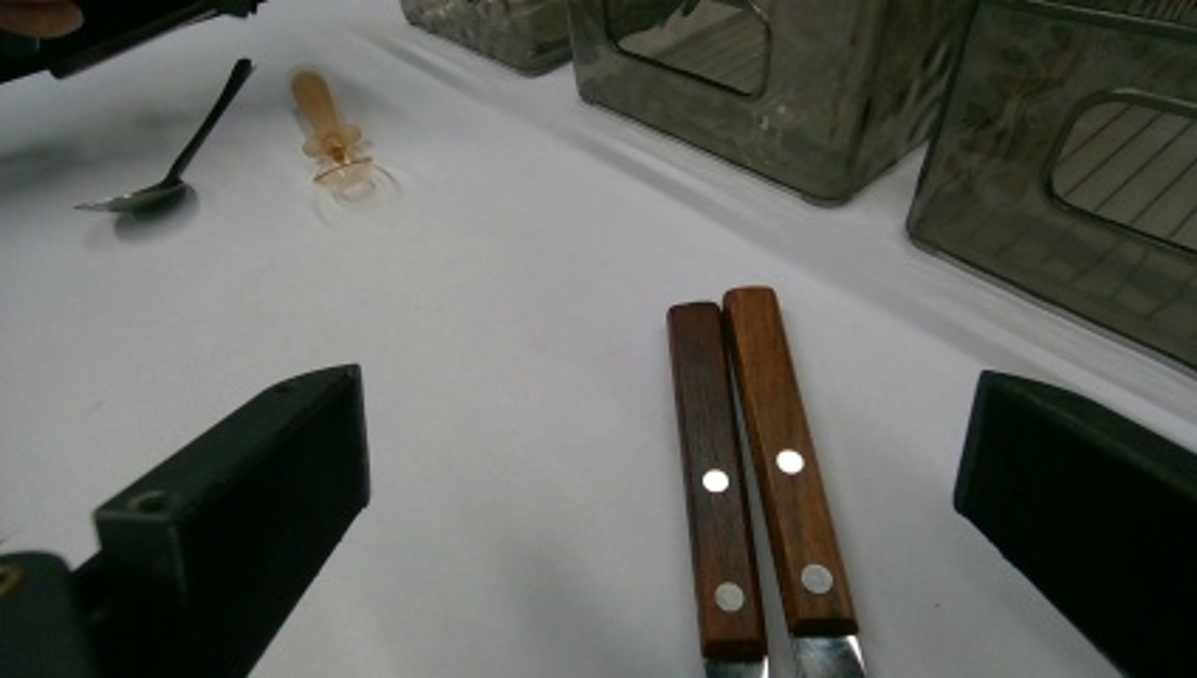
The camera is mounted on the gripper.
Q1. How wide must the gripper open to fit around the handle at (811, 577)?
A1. roughly 1.3 cm

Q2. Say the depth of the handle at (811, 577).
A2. roughly 12.3 cm

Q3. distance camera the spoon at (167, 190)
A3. roughly 27.4 cm

